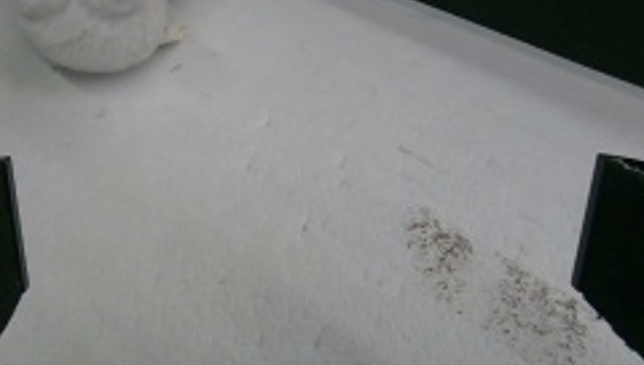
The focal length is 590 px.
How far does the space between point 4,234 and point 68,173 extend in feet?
0.309

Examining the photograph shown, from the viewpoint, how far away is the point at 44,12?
166 mm

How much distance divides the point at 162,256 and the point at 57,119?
2.63 inches

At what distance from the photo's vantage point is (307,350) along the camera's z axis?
0.144m

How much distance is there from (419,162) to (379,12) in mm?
77

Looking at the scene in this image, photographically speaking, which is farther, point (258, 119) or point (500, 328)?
point (258, 119)

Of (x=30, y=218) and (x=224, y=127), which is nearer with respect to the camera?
(x=30, y=218)

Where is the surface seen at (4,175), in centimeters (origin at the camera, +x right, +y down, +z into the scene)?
(-4.8, -0.1, 8.2)

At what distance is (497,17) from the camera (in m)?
0.224

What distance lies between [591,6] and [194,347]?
0.547ft

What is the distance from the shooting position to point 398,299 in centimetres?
15.5

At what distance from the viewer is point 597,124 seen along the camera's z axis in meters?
0.201

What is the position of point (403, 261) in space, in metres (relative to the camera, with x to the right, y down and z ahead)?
(0.021, 0.021, 0.162)

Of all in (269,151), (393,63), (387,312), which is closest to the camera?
(387,312)

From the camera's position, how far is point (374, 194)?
0.577 feet

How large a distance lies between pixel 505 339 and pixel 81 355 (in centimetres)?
10.3

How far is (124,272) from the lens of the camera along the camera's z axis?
0.499 ft

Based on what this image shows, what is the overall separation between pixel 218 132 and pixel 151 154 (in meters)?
0.023

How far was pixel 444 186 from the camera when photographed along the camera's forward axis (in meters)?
0.180

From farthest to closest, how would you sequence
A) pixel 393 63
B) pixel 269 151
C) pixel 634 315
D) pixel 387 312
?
pixel 393 63, pixel 269 151, pixel 387 312, pixel 634 315

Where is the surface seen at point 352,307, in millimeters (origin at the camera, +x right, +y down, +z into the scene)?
(7, 32, 153)

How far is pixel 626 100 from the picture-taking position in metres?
0.209

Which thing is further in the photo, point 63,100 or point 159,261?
point 63,100
